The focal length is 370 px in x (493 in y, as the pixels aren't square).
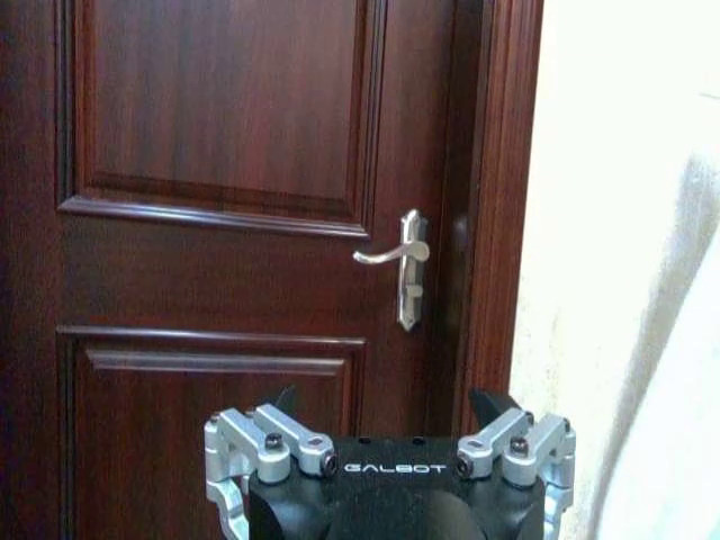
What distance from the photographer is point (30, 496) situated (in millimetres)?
523

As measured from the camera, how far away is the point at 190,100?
0.52 m

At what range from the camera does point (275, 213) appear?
21.81 inches

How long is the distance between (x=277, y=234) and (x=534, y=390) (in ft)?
1.40

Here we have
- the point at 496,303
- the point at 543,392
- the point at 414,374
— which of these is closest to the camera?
the point at 496,303

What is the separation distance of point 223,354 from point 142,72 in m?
0.32

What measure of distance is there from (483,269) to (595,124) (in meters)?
0.24

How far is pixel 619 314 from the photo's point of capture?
1.852 ft

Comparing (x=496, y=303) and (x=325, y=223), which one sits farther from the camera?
(x=325, y=223)

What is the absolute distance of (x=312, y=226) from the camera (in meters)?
0.56

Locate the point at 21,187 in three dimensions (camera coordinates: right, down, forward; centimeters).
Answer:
(-46.1, -8.5, 48.9)

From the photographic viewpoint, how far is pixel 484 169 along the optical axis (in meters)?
0.50

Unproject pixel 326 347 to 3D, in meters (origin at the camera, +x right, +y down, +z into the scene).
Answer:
(-0.062, 0.089, 0.582)

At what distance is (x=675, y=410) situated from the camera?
595 millimetres

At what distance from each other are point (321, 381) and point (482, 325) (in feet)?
0.84

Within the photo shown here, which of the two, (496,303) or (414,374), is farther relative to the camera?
(414,374)

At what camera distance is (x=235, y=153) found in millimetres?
538

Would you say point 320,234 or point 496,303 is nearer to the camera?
point 496,303

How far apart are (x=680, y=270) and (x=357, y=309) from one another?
514 mm

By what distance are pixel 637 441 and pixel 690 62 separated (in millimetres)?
447

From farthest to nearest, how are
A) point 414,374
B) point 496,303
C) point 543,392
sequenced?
point 414,374 > point 543,392 > point 496,303

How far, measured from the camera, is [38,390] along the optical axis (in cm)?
51.2

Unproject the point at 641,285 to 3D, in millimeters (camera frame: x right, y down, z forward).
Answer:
(430, 15, 568)
